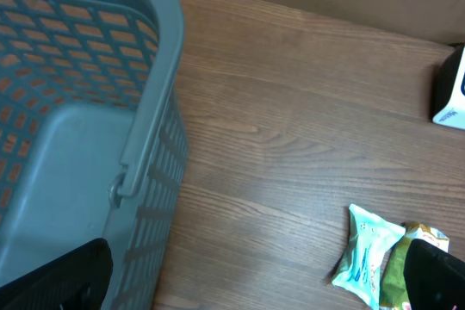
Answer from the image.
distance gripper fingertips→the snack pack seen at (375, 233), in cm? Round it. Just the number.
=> 37
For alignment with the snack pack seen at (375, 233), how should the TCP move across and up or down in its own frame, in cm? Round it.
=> right by 18 and down by 21
